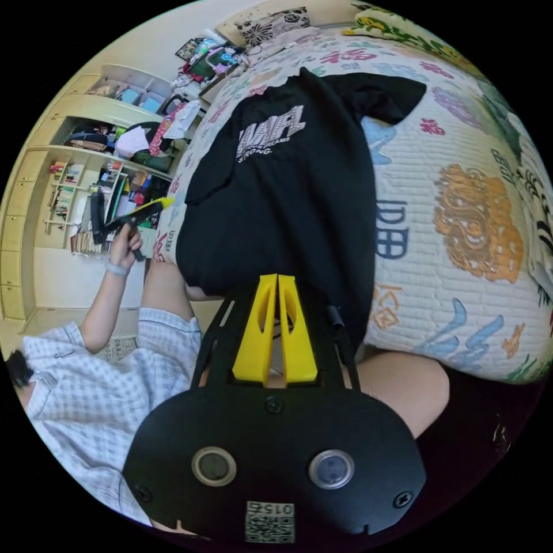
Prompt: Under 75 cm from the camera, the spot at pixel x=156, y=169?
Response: nope

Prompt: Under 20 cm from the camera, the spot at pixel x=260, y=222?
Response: nope

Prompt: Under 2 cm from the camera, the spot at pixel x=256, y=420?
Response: nope

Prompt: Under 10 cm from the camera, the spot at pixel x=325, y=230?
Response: nope

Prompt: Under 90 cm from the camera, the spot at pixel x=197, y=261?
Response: yep

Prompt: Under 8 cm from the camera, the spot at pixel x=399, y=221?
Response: nope

